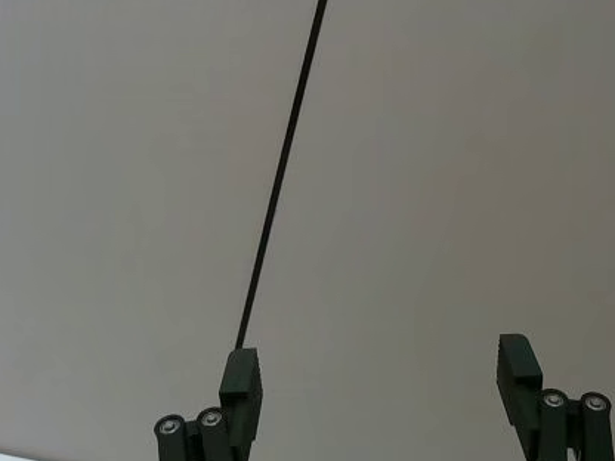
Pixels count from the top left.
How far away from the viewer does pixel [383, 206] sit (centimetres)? 29 centimetres
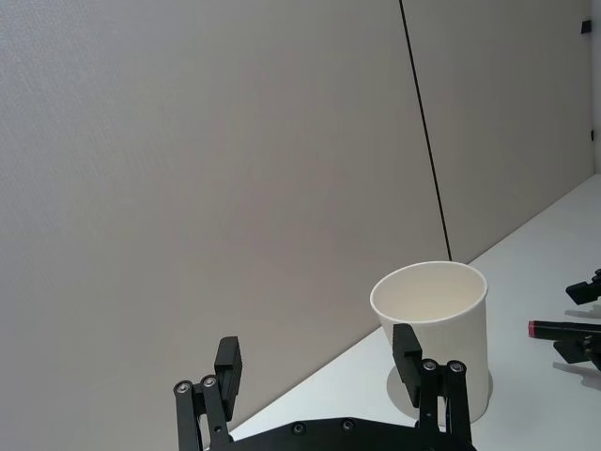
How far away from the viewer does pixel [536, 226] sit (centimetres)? 51 centimetres
